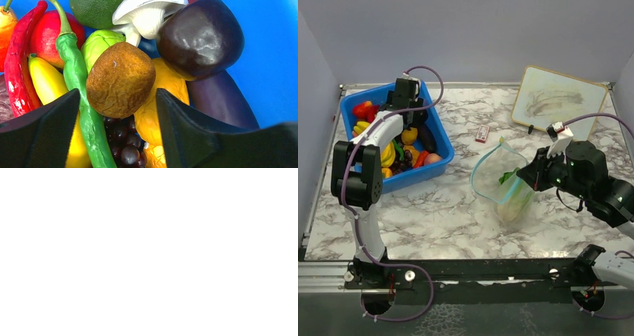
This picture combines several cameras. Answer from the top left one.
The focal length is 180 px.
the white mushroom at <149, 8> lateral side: Right.
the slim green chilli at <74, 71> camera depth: 17 centimeters.
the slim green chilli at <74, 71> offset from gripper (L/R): 4 centimeters left.
